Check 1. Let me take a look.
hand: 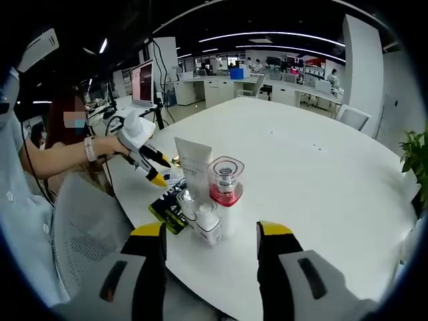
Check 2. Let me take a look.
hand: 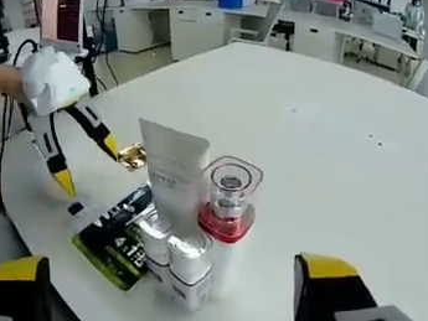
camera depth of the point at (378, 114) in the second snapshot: 0.62 metres
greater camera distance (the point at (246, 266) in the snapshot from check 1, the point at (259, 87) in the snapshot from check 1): the point at (259, 87) in the snapshot from check 1
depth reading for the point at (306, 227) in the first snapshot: 0.23 metres
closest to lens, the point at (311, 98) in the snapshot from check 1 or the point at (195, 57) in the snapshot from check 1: the point at (311, 98) in the snapshot from check 1
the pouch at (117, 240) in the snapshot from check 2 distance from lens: 0.31 metres
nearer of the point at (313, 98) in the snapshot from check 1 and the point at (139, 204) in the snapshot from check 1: the point at (139, 204) in the snapshot from check 1
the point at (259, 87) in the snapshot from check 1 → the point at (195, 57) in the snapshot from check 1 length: 4.39 metres
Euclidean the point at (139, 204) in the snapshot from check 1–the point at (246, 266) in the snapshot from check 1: 0.29 metres
